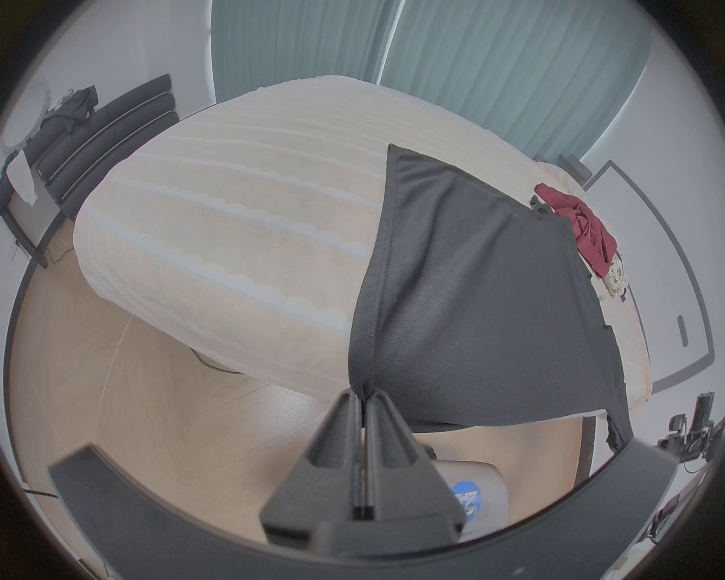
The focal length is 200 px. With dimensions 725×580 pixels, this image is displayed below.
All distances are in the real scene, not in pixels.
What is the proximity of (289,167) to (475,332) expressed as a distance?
0.306 metres

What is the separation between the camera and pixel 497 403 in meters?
0.135

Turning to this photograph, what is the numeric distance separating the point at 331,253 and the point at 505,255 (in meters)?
0.216

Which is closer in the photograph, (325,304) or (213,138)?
(325,304)

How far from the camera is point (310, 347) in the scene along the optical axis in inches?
6.25

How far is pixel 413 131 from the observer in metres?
0.436

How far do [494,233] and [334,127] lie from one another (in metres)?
0.378

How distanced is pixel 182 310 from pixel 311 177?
8.75 inches

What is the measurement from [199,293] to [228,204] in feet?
0.357

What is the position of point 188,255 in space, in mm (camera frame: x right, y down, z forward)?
(-168, -34, 152)

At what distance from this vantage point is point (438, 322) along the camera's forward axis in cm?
15.6

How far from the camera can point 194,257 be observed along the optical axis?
6.00 inches

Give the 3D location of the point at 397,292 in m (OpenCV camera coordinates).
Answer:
(0.030, 0.003, 0.161)

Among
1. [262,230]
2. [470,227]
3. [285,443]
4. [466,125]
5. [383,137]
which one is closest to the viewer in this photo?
[262,230]

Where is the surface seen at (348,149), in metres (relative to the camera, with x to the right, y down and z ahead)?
(-0.022, -0.246, 0.299)

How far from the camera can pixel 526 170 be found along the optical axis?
2.147ft

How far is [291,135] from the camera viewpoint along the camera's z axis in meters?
0.292

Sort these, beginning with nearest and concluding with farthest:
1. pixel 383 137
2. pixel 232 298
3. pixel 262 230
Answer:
pixel 232 298, pixel 262 230, pixel 383 137

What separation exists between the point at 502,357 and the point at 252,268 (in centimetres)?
24.3

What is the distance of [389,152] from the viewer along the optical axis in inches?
12.15

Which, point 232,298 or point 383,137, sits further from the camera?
point 383,137

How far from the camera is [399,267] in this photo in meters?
0.172

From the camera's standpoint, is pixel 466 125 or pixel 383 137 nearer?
pixel 383 137
